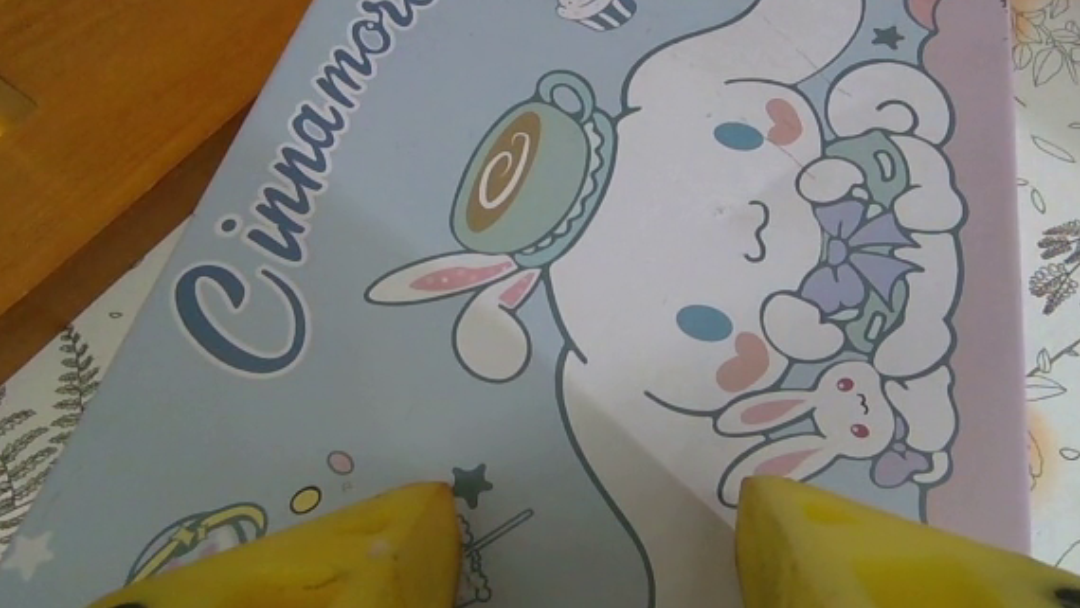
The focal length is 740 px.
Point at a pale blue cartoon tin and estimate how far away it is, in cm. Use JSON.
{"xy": [690, 175], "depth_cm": 12.5}
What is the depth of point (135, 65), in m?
0.209
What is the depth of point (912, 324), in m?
0.112
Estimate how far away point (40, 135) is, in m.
0.198
